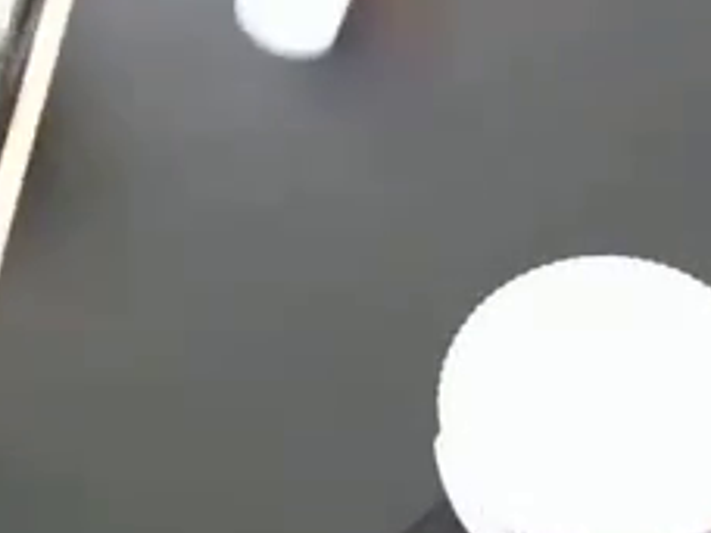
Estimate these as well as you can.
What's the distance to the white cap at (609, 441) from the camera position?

0.081 m

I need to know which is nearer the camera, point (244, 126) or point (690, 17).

point (690, 17)

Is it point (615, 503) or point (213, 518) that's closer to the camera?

point (615, 503)

